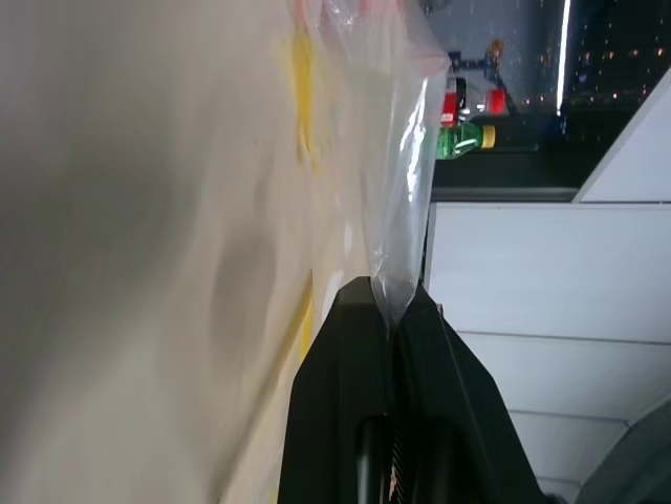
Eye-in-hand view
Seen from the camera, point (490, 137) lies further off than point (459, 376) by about 0.561 m.
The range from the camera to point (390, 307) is 0.078 m.
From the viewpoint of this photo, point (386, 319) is 0.077 m away.
